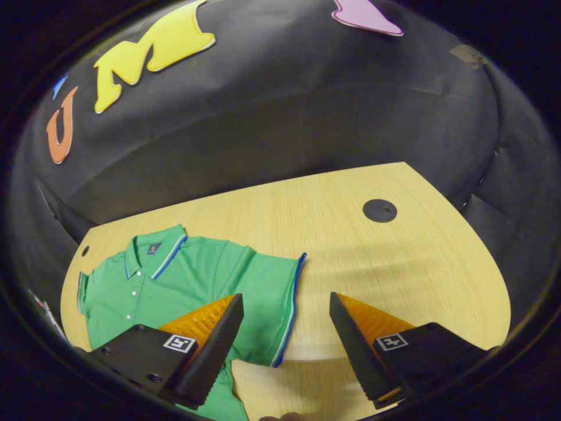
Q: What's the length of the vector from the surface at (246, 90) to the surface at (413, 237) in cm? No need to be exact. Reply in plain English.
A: About 37 cm.
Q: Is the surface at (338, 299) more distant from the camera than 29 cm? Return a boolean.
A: false
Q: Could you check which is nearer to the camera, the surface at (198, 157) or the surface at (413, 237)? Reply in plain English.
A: Pretty sure it's the surface at (413, 237).
